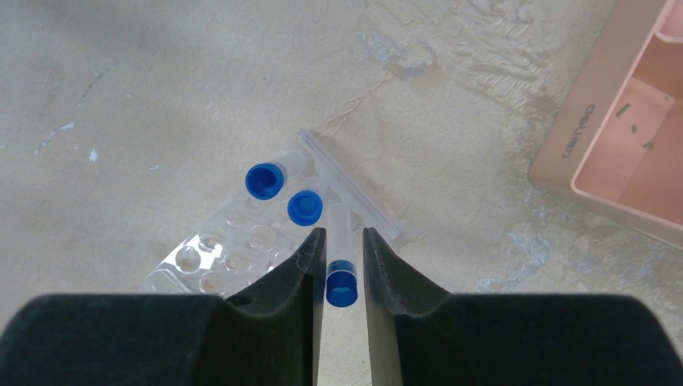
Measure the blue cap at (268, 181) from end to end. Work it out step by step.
Real span ≈ 1.4 cm
Endpoints: (246, 181), (283, 181)
Apparent span = 283 - 246 = 37 px
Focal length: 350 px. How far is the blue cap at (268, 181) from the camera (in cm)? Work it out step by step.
Depth = focal length · real span / apparent span = 350 · 1.4 / 37 = 13.2 cm
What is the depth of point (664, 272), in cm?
23.0
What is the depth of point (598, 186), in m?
0.217
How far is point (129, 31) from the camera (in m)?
0.200
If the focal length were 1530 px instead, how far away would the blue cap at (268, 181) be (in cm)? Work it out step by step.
Depth = focal length · real span / apparent span = 1530 · 1.4 / 37 = 57.9 cm
